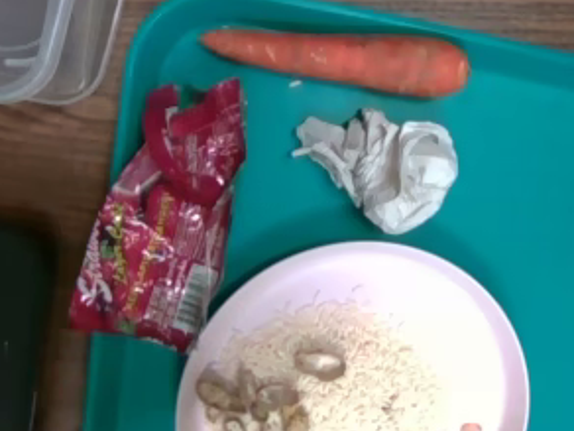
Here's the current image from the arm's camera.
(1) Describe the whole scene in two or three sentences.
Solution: A teal tray rests on a brown wooden surface, holding a carrot, a crumpled white tissue or paper, a red wrapper and a pale round plate with rice and some brownish pieces on it. A clear plastic container is partly visible at the top left, and a dark object is at the left edge.
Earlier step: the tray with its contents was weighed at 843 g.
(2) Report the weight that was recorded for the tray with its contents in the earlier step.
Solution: 843 g
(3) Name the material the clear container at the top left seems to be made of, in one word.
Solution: Plastic
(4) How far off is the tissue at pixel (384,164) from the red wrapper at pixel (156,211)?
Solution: approximately 11 cm
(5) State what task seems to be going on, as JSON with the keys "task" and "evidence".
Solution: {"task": "possibly clearing or sorting food and trash from a tray", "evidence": "a used-looking wrapper, a crumpled tissue and leftover food share the tray"}
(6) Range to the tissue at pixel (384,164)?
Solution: approximately 30 cm
